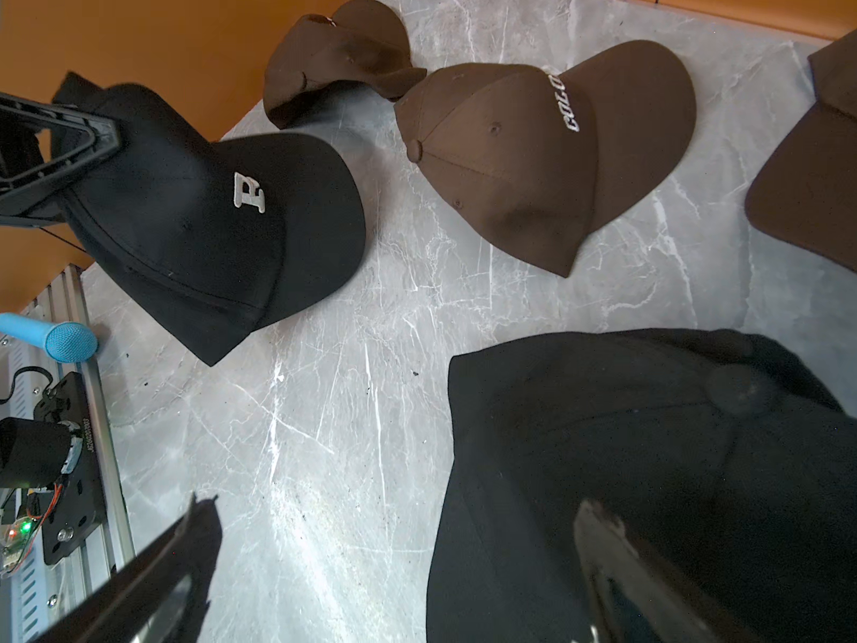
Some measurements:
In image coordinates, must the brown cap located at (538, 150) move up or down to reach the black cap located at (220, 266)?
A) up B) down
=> B
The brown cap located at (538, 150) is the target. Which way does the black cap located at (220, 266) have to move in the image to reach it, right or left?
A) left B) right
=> B
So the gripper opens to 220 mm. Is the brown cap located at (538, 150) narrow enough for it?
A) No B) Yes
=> B
